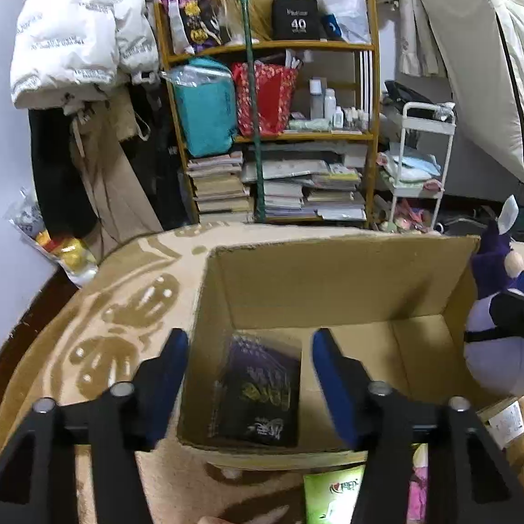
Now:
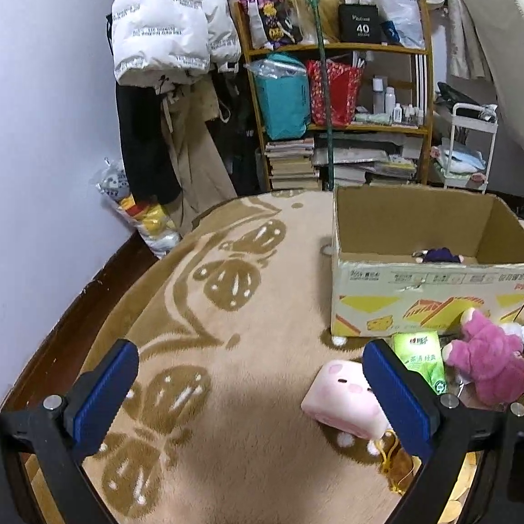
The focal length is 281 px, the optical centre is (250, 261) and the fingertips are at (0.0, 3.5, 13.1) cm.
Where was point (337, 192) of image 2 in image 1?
[219, 254]
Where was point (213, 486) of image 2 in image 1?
out of view
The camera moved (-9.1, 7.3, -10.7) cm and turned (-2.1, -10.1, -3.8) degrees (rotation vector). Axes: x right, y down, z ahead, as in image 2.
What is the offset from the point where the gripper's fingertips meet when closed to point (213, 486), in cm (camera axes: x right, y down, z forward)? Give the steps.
In image 1: out of view, so can't triangulate
Estimated depth ≈ 19.0 cm
Right of the camera ≈ -3.3 cm
Down from the camera ≈ 20.2 cm
From the fingertips = (right, down, depth) - fingertips = (-3.3, 20.2, 19.0) - (0.0, 3.5, 13.1) = (-3.3, 16.7, 5.9) cm
Between the fingers? no
